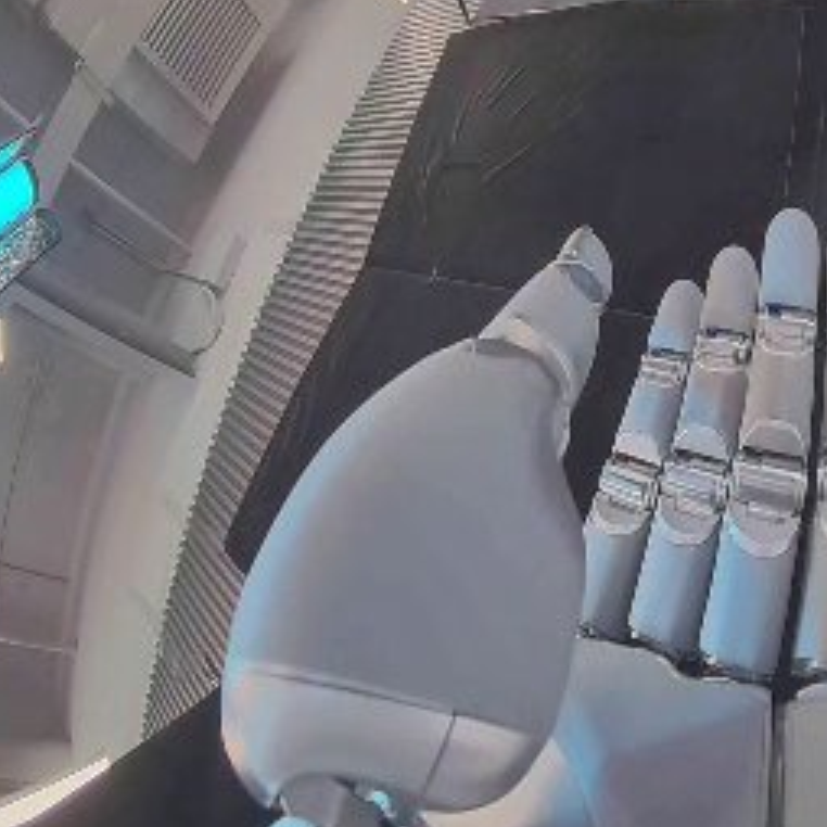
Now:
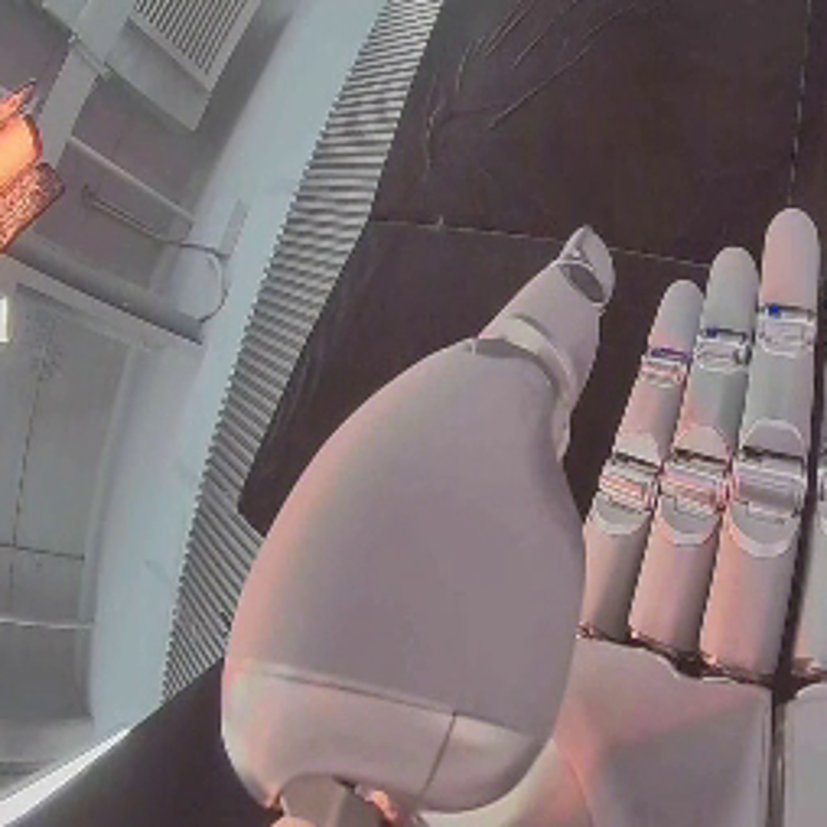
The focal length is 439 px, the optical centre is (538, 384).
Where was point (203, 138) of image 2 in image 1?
[204, 171]
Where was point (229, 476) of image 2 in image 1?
[216, 513]
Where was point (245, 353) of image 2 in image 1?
[237, 390]
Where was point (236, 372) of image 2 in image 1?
[227, 409]
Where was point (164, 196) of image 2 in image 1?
[163, 226]
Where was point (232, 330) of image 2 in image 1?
[225, 365]
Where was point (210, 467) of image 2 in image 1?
[197, 501]
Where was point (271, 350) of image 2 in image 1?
[263, 388]
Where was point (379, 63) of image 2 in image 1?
[379, 109]
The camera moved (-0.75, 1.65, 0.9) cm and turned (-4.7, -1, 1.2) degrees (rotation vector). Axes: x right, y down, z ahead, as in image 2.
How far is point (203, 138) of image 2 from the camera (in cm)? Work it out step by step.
Match in image 1: (204, 171)
Lens distortion: too large to triangulate
Depth by eye ≈ 186.0 cm
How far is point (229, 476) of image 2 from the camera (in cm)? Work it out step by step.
Match in image 1: (216, 513)
Lens distortion: too large to triangulate
Depth by eye ≈ 128.4 cm
